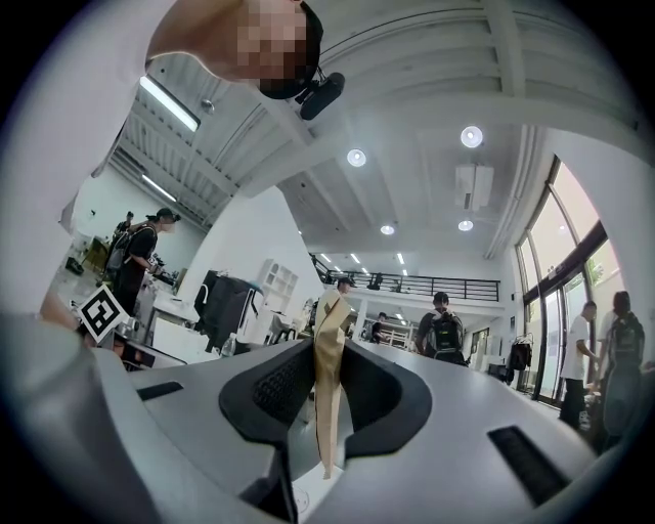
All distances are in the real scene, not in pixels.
The spot at <229, 203> lies at a distance from the spot at <407, 195> of about 556 centimeters.
The range from the camera to the spot at <229, 203> is 214 centimeters.
Of the spot at <407, 195> and the spot at <410, 235>, the one farther from the camera is the spot at <410, 235>.
The straight-line distance between the spot at <410, 235> and the spot at <277, 275> is 562 centimeters.
In camera coordinates, the spot at <446, 248> has a depth of 518 centimeters.
The spot at <277, 275> lies at roughly 358 centimeters from the camera.
The distance between the lens and the spot at <217, 317> is 167 centimeters.
Relative to the camera, the spot at <417, 173> sits at a depth of 411 centimeters.
